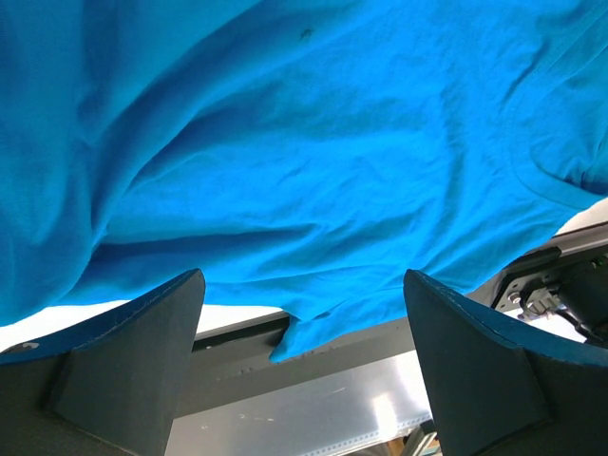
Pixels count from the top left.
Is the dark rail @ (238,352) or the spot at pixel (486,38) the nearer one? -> the spot at pixel (486,38)
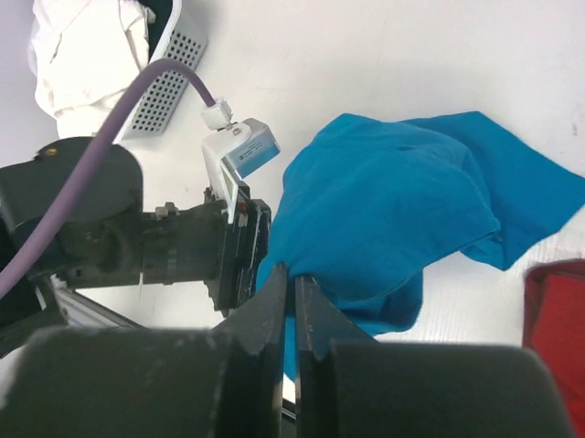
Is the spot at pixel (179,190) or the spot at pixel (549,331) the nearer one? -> the spot at pixel (549,331)
